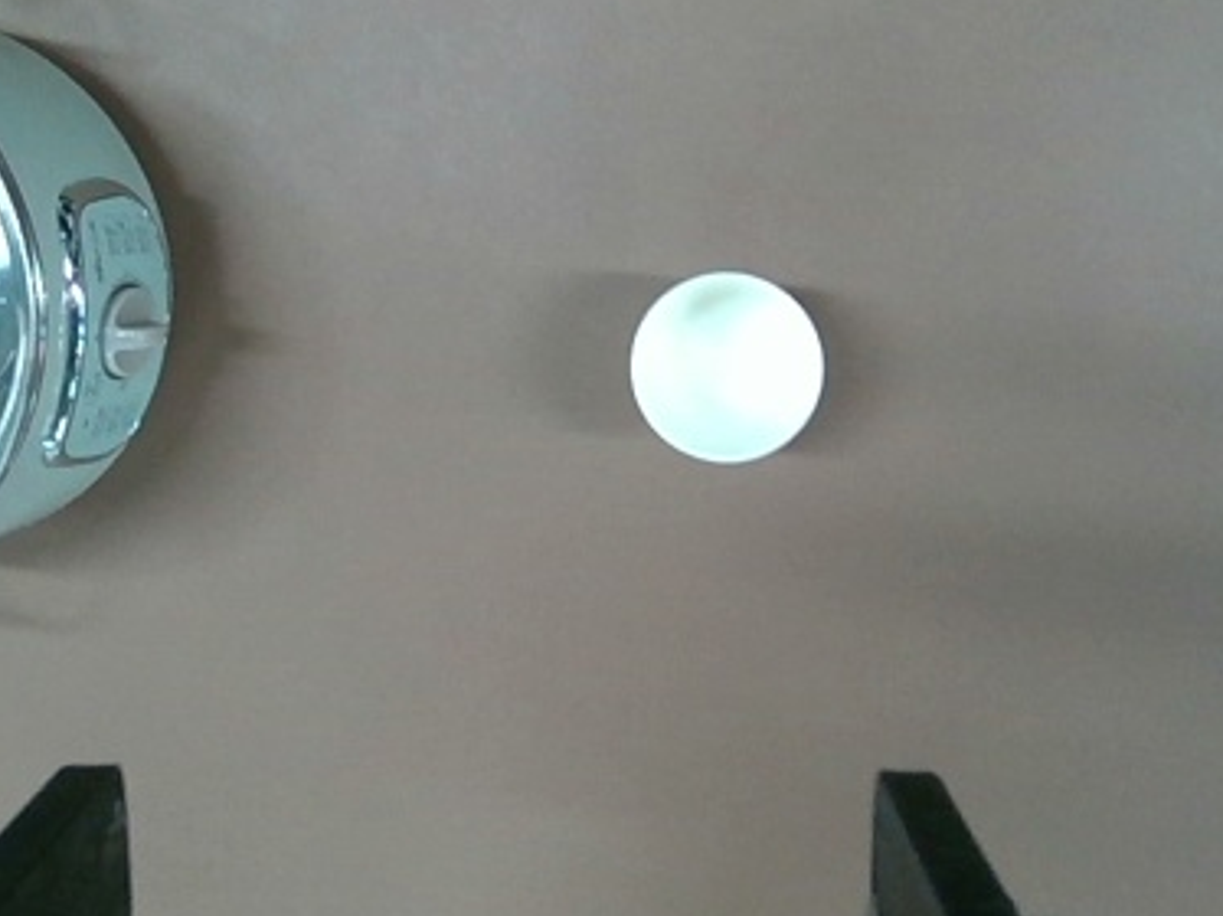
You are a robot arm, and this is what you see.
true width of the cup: 7.9 centimeters
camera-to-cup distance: 51.2 centimeters
